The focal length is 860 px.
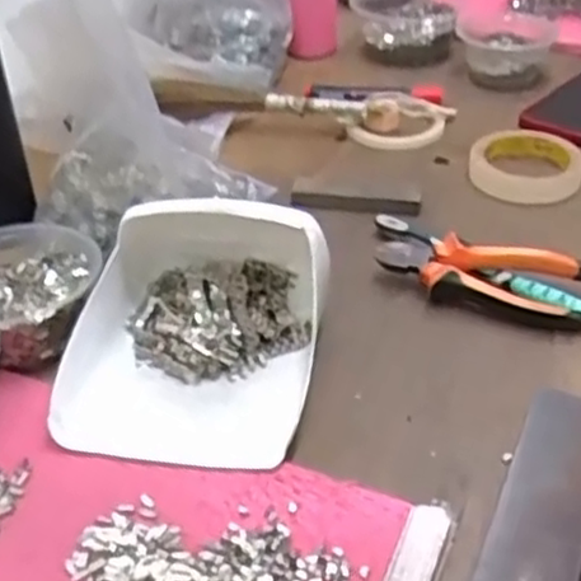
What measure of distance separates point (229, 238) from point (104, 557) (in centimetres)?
23.9

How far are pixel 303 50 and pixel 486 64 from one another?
22.5 centimetres

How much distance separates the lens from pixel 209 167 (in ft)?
2.349

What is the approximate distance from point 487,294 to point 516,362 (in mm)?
56

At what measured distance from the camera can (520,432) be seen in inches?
20.47

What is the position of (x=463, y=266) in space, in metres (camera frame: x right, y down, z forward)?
(0.127, -0.018, 0.627)

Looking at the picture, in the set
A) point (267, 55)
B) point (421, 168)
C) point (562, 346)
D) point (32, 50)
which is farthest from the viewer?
point (267, 55)

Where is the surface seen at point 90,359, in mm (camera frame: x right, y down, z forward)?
(-127, 43, 551)

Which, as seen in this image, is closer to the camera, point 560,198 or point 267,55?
point 560,198

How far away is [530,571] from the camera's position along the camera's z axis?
0.440 meters

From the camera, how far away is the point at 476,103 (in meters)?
0.947

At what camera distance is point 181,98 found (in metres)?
0.843

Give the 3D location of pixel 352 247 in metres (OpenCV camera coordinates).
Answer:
(0.050, -0.035, 0.691)

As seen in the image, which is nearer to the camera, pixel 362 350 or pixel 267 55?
pixel 362 350

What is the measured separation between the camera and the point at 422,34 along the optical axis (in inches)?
39.09

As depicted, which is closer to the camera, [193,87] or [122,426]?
[122,426]

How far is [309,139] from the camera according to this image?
0.831m

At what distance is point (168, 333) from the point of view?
22.66 inches

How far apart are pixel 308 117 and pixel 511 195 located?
0.711 feet

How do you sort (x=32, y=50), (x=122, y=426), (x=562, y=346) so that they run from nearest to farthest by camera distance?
(x=122, y=426) < (x=562, y=346) < (x=32, y=50)

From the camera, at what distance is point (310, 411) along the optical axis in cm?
53.0

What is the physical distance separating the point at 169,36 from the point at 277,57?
4.61 inches

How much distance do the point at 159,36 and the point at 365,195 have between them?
333 millimetres
